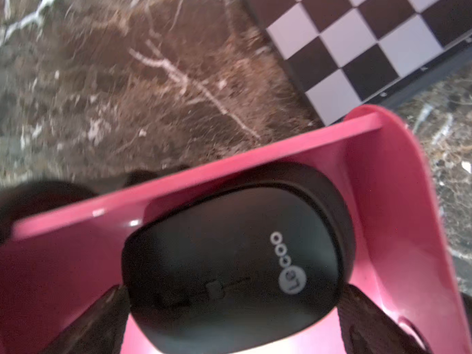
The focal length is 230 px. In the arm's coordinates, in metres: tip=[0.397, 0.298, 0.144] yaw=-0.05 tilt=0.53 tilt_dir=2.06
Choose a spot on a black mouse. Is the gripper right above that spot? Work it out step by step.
Black mouse: at (237, 270)
Where the gripper would land: (232, 295)
Offset right in the picture: about 0.005 m
Offset up in the picture: about 0.015 m
Picture right, in the arm's axes = (cos(yaw), sin(yaw)) = (cos(-0.05), sin(-0.05)) = (0.999, -0.050)
Picture up, in the arm's axes = (-sin(yaw), cos(yaw)) = (0.050, 0.999)
Move = offset right * picture right + offset up * picture up = 0.005 * (0.999, -0.050) + 0.015 * (0.050, 0.999) = (0.006, 0.015) m
Target = tip + move = (0.397, 0.298) + (0.006, 0.015) = (0.403, 0.313) m
Distance to move = sqrt(0.006^2 + 0.015^2) = 0.016 m
Lined up (within 0.02 m)? 0.016 < 0.02, so yes
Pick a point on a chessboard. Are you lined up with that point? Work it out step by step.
Chessboard: at (371, 22)
Where the gripper would land: (232, 295)
Offset right in the picture: about 0.072 m
Offset up in the picture: about 0.141 m
Picture right, in the arm's axes = (cos(yaw), sin(yaw)) = (cos(-0.05), sin(-0.05)) = (0.999, -0.050)
Picture up, in the arm's axes = (-sin(yaw), cos(yaw)) = (0.050, 0.999)
Move = offset right * picture right + offset up * picture up = 0.072 * (0.999, -0.050) + 0.141 * (0.050, 0.999) = (0.079, 0.137) m
Target = tip + move = (0.397, 0.298) + (0.079, 0.137) = (0.476, 0.435) m
Distance to move = sqrt(0.079^2 + 0.137^2) = 0.158 m
Lined up (within 0.02 m)? 0.158 >= 0.02, so no
